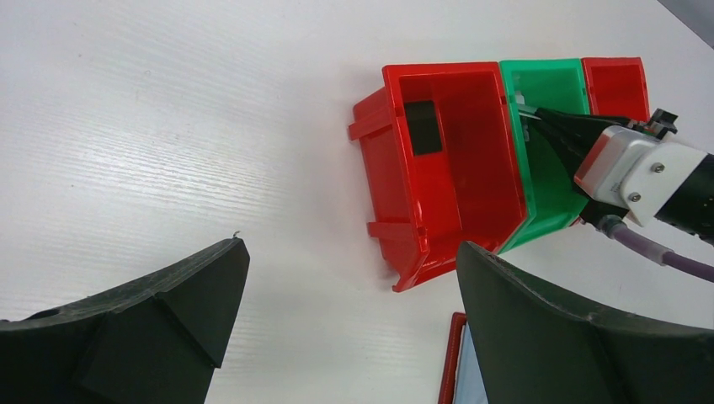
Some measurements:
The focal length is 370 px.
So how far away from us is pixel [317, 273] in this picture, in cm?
approx. 31.0 centimeters
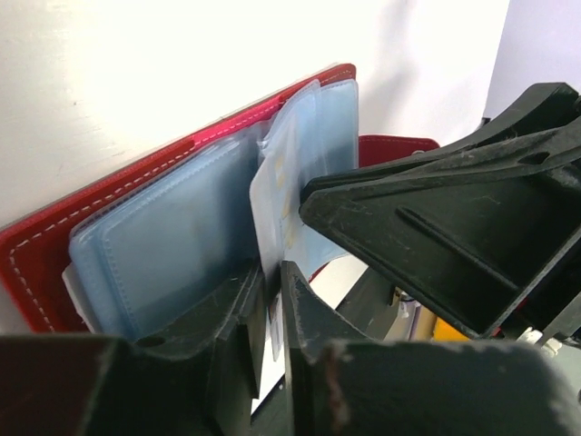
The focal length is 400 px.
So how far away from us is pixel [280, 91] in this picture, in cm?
approx. 14.7 centimeters
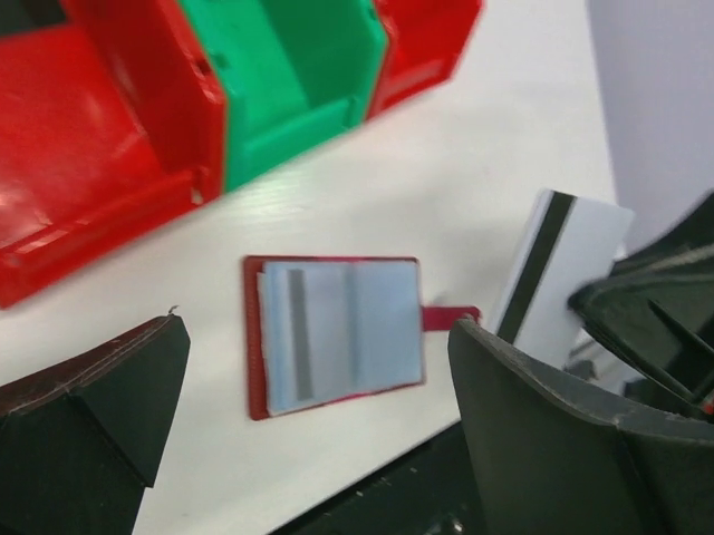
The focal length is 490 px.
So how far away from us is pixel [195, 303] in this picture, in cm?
approx. 28.1 centimeters
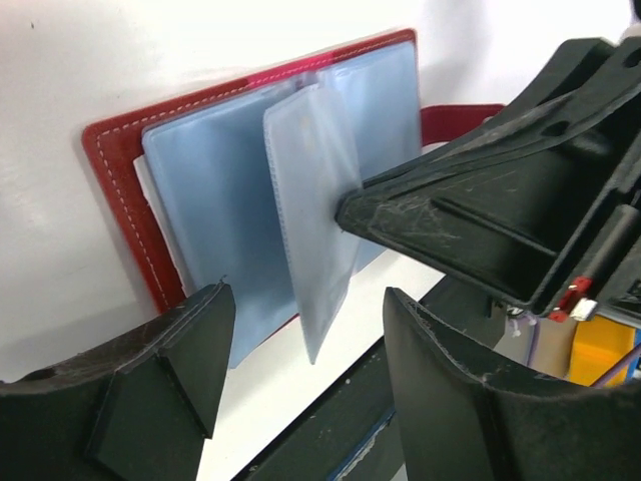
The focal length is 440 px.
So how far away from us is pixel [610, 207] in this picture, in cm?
approx. 14.8 centimeters
